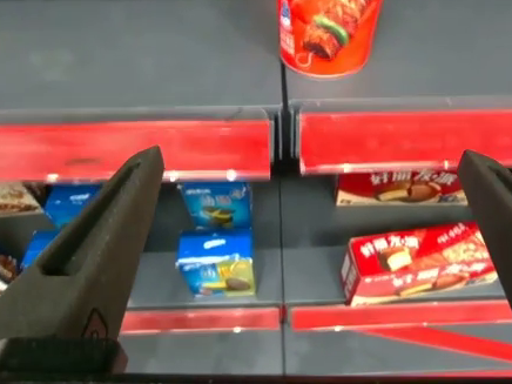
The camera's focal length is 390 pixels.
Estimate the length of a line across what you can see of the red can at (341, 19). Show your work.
Real span ~ 6.2 cm
Edge pixels: (280, 19), (376, 19)
Apparent span = 376 - 280 = 96 px
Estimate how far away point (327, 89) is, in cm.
26.0
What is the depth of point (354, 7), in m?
0.23
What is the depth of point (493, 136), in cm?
25.9
